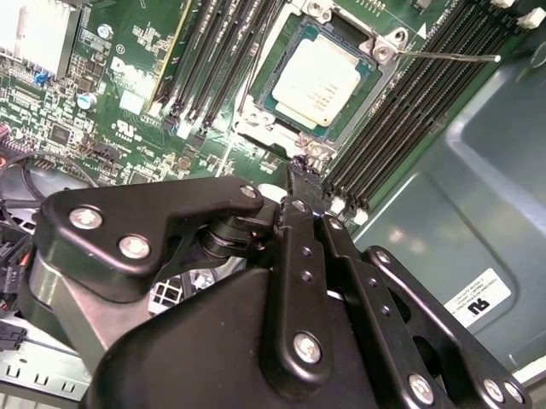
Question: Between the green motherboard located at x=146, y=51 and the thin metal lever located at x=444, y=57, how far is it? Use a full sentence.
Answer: The distance separating the thin metal lever located at x=444, y=57 and the green motherboard located at x=146, y=51 is roughly 0.163 meters.

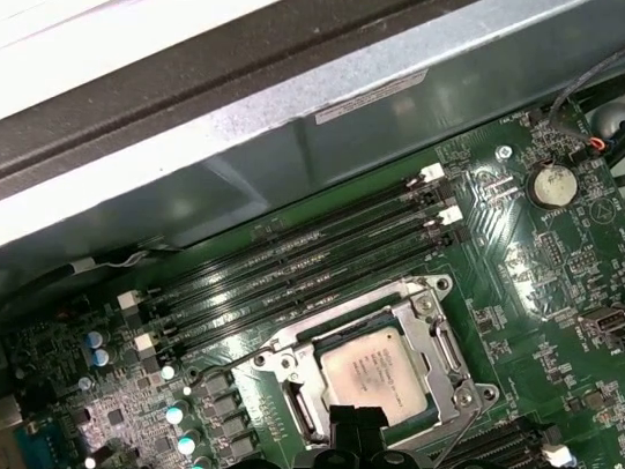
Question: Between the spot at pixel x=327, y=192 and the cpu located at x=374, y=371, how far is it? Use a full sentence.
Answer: The distance separating the cpu located at x=374, y=371 and the spot at pixel x=327, y=192 is roughly 0.085 meters.

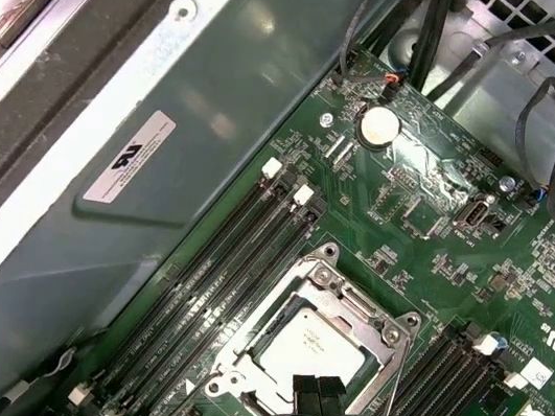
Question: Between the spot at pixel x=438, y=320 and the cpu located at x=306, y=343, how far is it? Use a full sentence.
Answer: The distance separating the cpu located at x=306, y=343 and the spot at pixel x=438, y=320 is roughly 0.070 meters.

